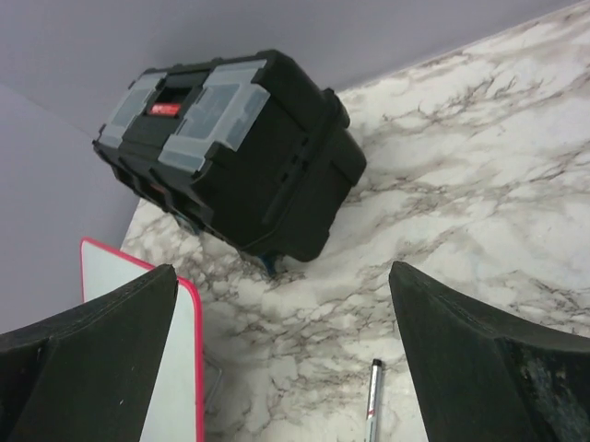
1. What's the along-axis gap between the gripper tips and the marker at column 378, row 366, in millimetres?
45 millimetres
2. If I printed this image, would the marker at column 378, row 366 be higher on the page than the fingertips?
no
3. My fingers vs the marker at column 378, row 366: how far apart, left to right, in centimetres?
9.0 centimetres to the right
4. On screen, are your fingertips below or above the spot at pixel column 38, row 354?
above
